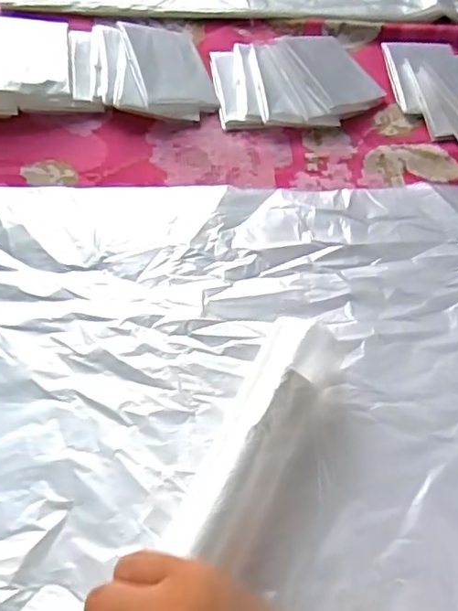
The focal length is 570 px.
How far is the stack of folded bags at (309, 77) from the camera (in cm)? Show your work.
Edge pixels: (216, 95), (384, 90)
Actual size ≈ 13.8 cm
Size in pixels = √((384 − 216)² + (95 − 90)²) = 168 px
Depth = focal length × actual size / size in pixels = 570 × 13.8 / 168 = 46.8 cm
